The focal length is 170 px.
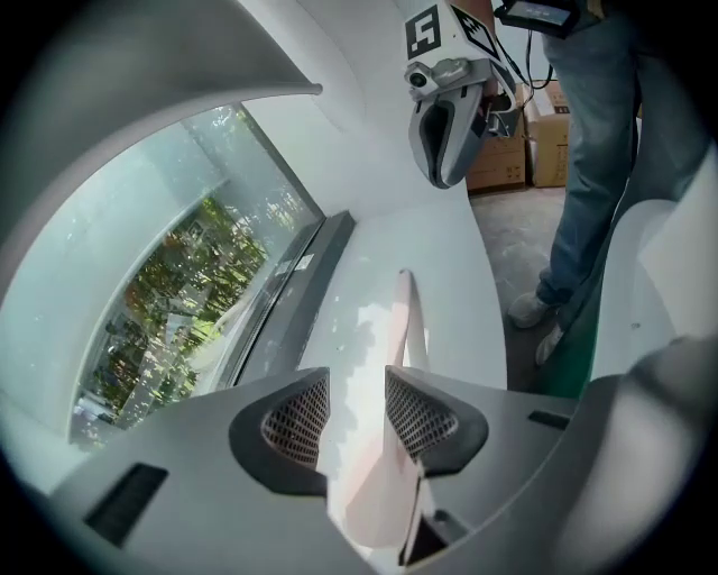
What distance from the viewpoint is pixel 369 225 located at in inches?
16.67

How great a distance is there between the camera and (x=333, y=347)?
258 mm

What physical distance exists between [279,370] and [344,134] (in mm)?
484

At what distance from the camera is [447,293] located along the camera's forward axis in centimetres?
21.5

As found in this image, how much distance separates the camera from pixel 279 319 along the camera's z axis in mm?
288

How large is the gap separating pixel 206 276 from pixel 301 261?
11.00 inches

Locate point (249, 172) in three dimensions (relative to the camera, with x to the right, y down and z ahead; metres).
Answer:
(-0.331, -0.342, 0.402)

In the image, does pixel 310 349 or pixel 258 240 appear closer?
pixel 310 349

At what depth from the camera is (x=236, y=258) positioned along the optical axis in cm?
42.2

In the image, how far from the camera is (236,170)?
39.1 cm

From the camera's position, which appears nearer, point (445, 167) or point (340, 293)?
point (445, 167)

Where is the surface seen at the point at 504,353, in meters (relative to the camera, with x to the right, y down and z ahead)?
(0.150, 0.070, 0.138)

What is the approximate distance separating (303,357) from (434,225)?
34.7 cm

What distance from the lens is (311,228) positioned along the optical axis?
19.15 inches

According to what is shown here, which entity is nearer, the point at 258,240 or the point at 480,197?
the point at 258,240

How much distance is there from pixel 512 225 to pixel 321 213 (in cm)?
76.5

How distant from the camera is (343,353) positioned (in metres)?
0.243

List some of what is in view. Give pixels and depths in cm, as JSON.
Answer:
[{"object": "white ledge", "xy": [454, 253], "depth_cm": 24.5}]
